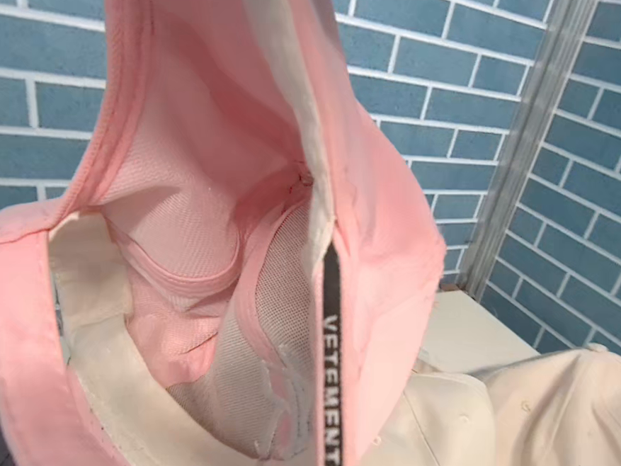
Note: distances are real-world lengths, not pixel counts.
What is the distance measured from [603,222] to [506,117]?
187mm

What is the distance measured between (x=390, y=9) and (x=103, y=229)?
17.08 inches

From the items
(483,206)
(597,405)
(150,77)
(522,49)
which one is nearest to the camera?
(150,77)

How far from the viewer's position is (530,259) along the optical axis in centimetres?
66.9

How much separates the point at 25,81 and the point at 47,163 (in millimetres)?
63

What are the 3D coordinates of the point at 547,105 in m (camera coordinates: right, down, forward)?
(0.317, -0.154, 0.645)

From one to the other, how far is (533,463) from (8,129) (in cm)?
48.5

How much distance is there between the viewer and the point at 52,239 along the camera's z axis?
0.173 m

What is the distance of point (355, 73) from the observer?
53.6 centimetres

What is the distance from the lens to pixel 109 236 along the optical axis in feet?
0.623

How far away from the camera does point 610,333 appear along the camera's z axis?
567mm

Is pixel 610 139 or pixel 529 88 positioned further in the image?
pixel 529 88

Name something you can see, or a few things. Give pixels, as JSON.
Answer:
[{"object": "black lettered strap", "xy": [332, 372]}, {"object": "pink cap", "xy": [200, 100]}]

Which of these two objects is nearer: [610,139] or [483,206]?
[610,139]

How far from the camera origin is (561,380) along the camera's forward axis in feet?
1.215

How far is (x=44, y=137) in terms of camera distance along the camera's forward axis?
424 millimetres

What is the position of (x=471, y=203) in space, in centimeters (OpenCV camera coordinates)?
(24.3, -3.6, 71.1)

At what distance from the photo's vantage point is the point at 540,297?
25.71 inches
